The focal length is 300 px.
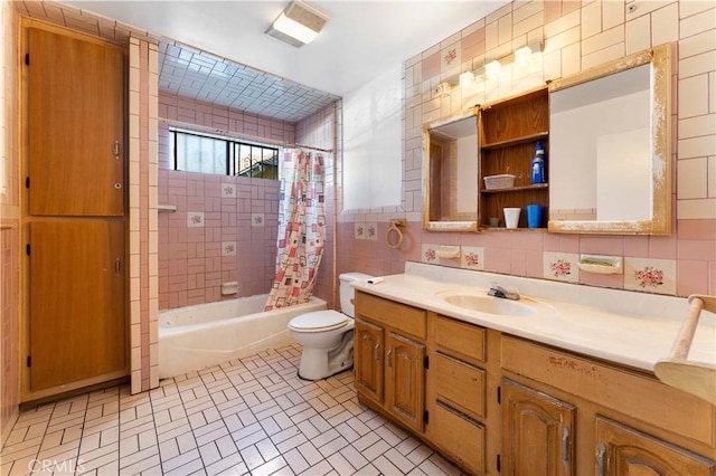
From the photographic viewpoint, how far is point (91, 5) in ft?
5.76

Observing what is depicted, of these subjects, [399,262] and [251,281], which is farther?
[251,281]

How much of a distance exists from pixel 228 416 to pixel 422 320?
1.35 m

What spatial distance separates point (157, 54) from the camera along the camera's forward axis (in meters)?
2.10

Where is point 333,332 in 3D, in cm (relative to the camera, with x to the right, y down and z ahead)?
(-18, 71, 226)

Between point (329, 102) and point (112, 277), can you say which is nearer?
point (112, 277)

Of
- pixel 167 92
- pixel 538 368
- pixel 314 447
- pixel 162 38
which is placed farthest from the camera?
pixel 167 92

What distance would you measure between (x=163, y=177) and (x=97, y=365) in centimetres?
170

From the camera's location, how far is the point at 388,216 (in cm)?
248

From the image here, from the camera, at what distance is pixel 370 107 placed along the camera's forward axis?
8.74 feet

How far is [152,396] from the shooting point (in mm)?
2043

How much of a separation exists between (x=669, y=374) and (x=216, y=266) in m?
3.39

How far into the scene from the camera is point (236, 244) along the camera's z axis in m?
3.36

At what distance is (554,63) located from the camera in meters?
1.55

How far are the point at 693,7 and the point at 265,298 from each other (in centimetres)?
368

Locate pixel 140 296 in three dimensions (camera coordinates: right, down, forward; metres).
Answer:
(-1.50, 0.41, 2.07)

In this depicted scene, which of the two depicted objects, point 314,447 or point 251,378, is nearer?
point 314,447

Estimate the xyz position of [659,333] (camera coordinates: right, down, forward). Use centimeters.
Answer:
(105, 33, 105)

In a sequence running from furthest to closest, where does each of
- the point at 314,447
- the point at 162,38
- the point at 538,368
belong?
the point at 162,38 > the point at 314,447 > the point at 538,368

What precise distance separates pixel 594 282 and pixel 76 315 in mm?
3060

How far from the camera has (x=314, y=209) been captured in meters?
3.05

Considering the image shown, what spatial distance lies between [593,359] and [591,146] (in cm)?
100

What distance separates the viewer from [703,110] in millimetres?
1146
